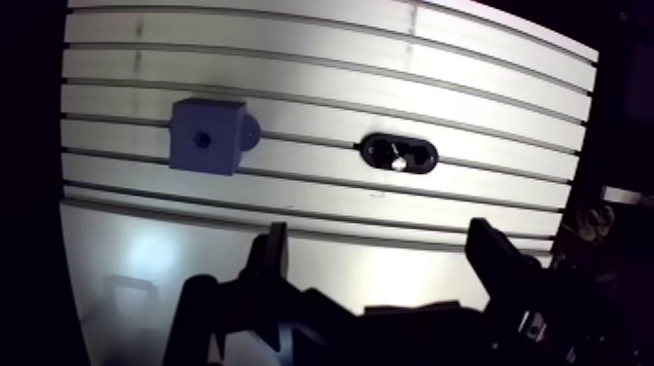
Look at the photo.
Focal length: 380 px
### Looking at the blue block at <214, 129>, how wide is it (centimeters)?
About 8 cm

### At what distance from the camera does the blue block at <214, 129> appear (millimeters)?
About 391 mm

